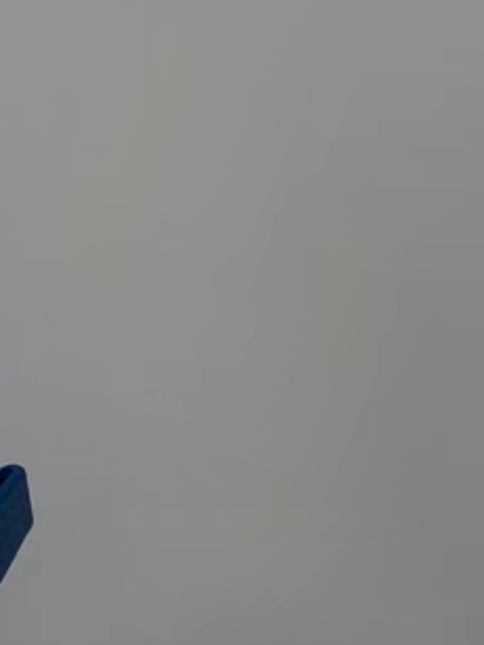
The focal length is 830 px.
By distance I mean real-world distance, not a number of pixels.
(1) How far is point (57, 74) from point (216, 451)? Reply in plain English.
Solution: Best guess: 139 millimeters.
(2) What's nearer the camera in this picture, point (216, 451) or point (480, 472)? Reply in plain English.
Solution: Going with point (480, 472).
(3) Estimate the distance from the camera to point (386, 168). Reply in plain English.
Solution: Estimated at 208 millimeters.
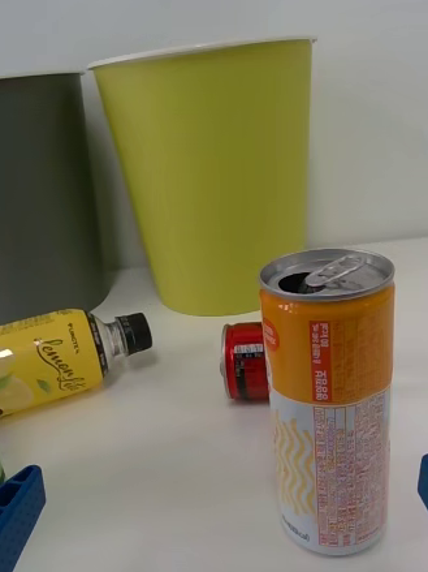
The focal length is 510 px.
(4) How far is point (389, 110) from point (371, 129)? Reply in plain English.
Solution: Best guess: 28 millimeters.
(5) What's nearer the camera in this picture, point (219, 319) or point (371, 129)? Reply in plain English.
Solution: Going with point (219, 319).
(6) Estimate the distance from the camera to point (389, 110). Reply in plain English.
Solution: Estimated at 582 millimeters.
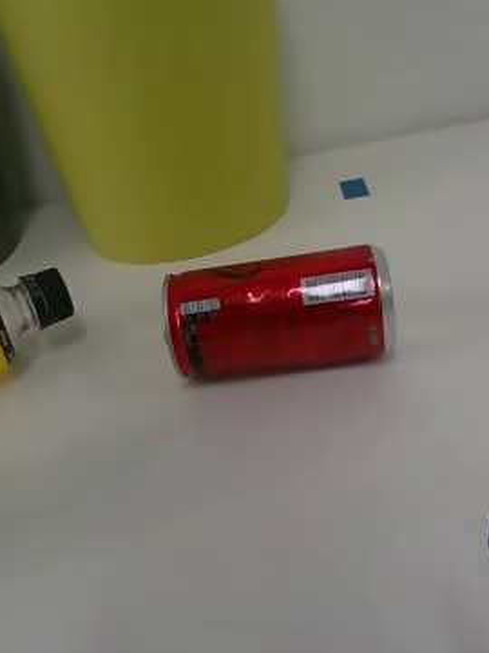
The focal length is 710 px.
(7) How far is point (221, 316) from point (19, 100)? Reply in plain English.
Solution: Best guess: 359 millimeters.
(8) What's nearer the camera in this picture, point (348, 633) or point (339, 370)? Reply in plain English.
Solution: Going with point (348, 633).
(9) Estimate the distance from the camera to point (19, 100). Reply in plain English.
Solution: Estimated at 580 millimeters.
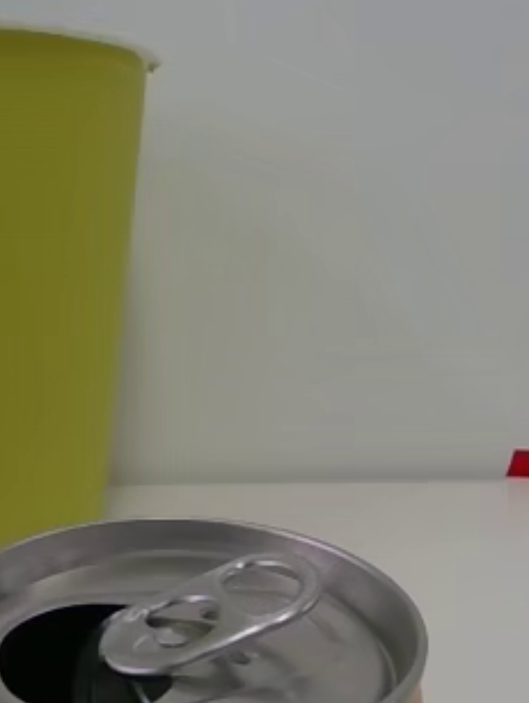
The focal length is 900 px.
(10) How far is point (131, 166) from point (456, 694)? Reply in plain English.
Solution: Best guess: 249 millimeters.
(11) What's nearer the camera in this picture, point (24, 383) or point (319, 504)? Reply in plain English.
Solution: Going with point (24, 383).
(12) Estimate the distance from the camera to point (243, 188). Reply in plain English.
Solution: Estimated at 528 millimeters.
